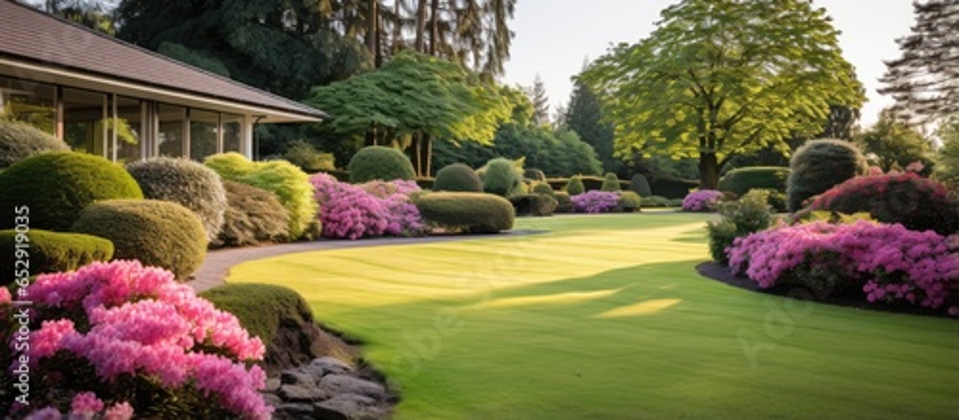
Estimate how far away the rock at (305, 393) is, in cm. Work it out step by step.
Endpoints: (277, 392), (327, 395)
Real size ~ 30.9 cm
Size in pixels = sqrt((327 - 277)**2 + (395 - 392)**2) = 50 px
Focal length ~ 710 px
Distance from the camera = focal length * real size / size in pixels = 710 * 30.9 / 50 = 438.8 cm
